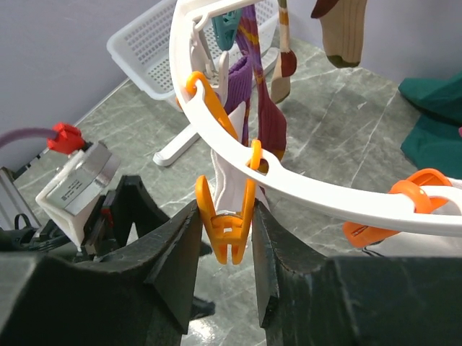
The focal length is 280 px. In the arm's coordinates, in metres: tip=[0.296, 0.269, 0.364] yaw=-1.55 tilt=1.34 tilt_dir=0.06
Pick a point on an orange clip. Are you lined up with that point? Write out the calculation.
Orange clip: pixel (227, 229)
Where the gripper would land, going straight down: (277, 278)
Error right in the picture ≈ 0.002 m
Error up in the picture ≈ -0.013 m (measured parallel to the ground, though from here the point appears above the landing spot)
Picture right, in the arm's axes = (cos(yaw), sin(yaw)) = (cos(-1.55), sin(-1.55)) = (0.021, -1.000)
Picture up, in the arm's axes = (-sin(yaw), cos(yaw)) = (1.000, 0.021)
Move = error right × picture right + error up × picture up = 0.002 × (0.021, -1.000) + (-0.013) × (1.000, 0.021) = (-0.013, -0.002) m
New position = tip + move = (0.296, 0.269) + (-0.013, -0.002) = (0.283, 0.267) m
Distance to move = √((-0.013)² + (-0.002)²) = 0.013 m
Lined up (within 0.02 m)? 0.013 < 0.02, so yes
